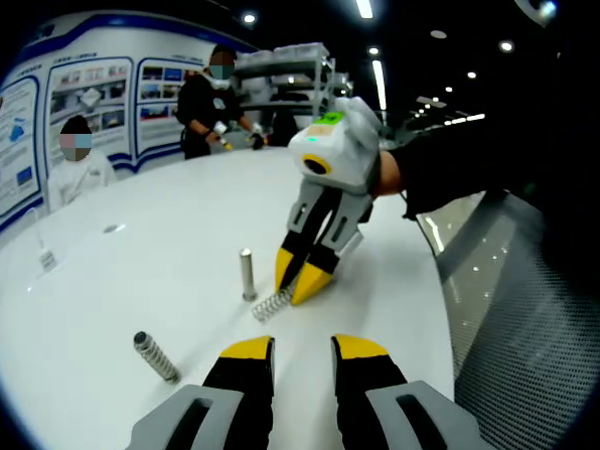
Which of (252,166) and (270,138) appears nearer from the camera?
(252,166)

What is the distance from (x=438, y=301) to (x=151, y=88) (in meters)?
2.60

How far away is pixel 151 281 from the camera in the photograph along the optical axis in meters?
0.22

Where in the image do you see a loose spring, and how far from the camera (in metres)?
(271, 305), 0.205 metres

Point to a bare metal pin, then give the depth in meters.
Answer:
(246, 275), 0.197 meters

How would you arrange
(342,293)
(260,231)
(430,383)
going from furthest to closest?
1. (260,231)
2. (342,293)
3. (430,383)

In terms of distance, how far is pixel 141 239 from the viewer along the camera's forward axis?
0.30m

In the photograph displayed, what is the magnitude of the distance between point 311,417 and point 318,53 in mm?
2624

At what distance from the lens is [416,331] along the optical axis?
0.18m

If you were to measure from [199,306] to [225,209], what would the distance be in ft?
0.88

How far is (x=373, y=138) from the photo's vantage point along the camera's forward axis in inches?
6.15

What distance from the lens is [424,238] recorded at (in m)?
0.37

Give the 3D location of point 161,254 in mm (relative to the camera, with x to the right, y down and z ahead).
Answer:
(-207, 41, 270)

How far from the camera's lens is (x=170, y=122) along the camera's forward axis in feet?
6.13

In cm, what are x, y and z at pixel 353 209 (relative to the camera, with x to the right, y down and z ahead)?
(5.1, -1.5, 19.9)

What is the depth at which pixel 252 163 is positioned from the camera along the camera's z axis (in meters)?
0.95

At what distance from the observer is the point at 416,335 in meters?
0.17

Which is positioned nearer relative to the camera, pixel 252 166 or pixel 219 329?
pixel 219 329

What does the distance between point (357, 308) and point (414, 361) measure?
0.09 m
